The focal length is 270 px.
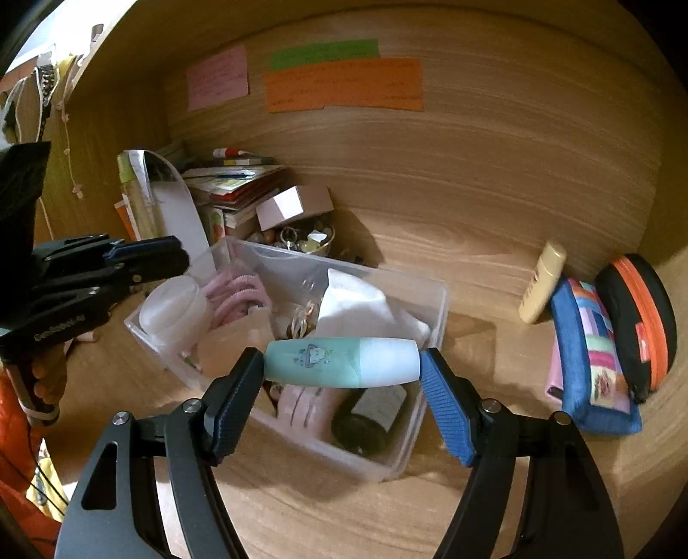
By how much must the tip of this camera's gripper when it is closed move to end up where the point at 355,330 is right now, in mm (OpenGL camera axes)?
(11, 2, -72)

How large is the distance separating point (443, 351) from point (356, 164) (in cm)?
23.7

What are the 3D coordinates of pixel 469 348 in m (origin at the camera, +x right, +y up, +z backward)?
(0.135, -0.065, -0.248)

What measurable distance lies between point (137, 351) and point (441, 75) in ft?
1.543

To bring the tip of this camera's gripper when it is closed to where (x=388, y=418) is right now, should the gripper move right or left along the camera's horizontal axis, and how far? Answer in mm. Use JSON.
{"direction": "right", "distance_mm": 30}

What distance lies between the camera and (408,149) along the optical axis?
0.264 m

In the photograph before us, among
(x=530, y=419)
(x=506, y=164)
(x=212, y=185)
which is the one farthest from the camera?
(x=212, y=185)

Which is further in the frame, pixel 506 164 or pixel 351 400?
pixel 506 164

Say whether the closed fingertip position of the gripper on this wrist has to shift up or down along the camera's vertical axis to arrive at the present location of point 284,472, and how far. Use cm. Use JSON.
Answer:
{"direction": "down", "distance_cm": 10.7}

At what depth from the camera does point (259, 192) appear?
31.2 cm

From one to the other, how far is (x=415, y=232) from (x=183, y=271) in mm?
267

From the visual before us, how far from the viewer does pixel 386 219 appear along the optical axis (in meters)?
0.328

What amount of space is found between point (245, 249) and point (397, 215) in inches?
7.40

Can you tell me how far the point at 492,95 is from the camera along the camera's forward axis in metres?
0.183

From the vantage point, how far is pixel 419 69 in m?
0.199

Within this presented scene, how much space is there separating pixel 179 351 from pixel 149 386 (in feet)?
0.325

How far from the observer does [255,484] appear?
0.154 meters

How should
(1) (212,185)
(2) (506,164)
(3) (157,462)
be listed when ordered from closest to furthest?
(3) (157,462) < (2) (506,164) < (1) (212,185)

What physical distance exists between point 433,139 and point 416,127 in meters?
0.023

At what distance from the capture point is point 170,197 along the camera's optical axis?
0.293m

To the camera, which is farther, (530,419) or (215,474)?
(215,474)

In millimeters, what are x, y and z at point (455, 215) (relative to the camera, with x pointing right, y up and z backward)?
(136, 83, -285)

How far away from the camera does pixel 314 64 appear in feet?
0.771

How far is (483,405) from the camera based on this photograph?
69 millimetres

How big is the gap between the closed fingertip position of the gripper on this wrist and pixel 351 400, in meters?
0.053

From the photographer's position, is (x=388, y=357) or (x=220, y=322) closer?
(x=388, y=357)

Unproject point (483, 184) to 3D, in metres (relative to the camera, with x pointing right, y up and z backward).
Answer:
(0.160, 0.113, -0.247)
